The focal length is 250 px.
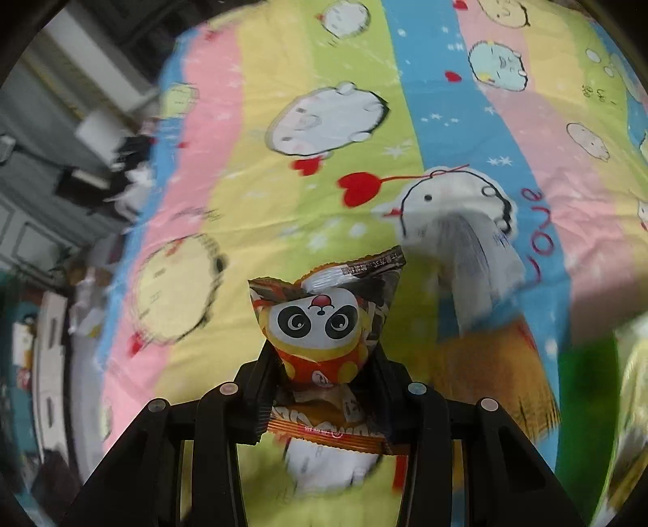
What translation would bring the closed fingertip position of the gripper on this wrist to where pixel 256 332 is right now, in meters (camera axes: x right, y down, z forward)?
(-0.054, 0.008, 0.065)

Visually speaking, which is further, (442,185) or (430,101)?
(430,101)

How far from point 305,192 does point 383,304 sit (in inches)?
6.38

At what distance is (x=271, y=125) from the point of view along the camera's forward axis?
0.996 ft

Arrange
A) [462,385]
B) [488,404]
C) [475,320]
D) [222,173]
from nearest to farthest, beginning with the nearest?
[488,404] < [462,385] < [475,320] < [222,173]

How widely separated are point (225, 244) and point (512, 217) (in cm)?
27.0

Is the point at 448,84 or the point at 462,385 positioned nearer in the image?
the point at 462,385

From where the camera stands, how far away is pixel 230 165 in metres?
0.30

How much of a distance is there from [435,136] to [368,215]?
0.13 meters

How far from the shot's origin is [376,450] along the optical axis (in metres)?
0.08

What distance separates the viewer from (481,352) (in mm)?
113

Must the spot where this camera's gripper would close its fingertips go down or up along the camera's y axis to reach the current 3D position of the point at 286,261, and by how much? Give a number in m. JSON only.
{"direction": "up", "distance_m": 0.050}

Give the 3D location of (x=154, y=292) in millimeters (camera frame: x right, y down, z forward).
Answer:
(-197, 18, 247)

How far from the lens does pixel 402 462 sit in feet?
0.41

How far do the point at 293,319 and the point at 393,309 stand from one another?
96 millimetres

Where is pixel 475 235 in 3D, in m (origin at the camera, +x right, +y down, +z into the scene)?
(0.089, -0.024, 0.123)

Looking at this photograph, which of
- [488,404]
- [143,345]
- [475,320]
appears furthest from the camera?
[143,345]

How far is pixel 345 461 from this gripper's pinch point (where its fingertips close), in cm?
9.1

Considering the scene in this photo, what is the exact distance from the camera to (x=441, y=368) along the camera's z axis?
0.12 meters

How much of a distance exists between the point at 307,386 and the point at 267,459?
11.6cm

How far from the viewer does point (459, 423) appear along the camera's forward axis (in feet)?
0.21

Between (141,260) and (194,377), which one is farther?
(141,260)

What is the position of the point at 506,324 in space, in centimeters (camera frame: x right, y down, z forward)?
(11.2, 2.9, 11.9)

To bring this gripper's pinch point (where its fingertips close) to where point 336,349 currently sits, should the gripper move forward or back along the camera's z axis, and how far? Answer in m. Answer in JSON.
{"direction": "back", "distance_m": 0.042}

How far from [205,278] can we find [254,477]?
0.626 ft

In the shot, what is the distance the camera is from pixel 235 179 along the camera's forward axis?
0.28 meters

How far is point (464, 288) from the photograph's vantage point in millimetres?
122
